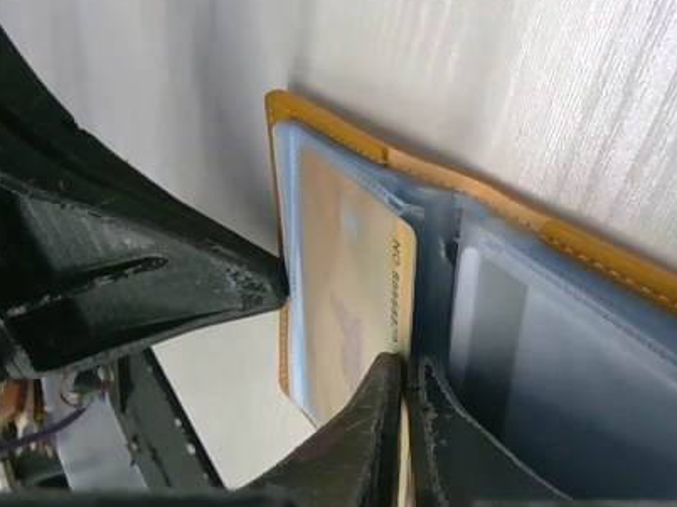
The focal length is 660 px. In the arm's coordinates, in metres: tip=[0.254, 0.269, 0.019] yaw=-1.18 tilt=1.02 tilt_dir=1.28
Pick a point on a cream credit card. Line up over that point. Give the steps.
Cream credit card: at (359, 250)
Spot straight below the gripper: (438, 356)
Error right in the image ≈ -0.013 m
Error up in the image ≈ 0.025 m
Image right, in the arm's axes = (cos(yaw), sin(yaw)) = (cos(-1.18), sin(-1.18)) = (0.381, -0.925)
Image up, in the arm's axes = (-sin(yaw), cos(yaw)) = (0.925, 0.381)
Move = error right · image right + error up · image up = -0.013 · (0.381, -0.925) + 0.025 · (0.925, 0.381) = (0.018, 0.022) m
Target = tip + move = (0.254, 0.269) + (0.018, 0.022) = (0.272, 0.291) m
Distance to move = √(0.018² + 0.022²) = 0.028 m
Already lined up (within 0.02 m)? 0.028 ≥ 0.02, so no
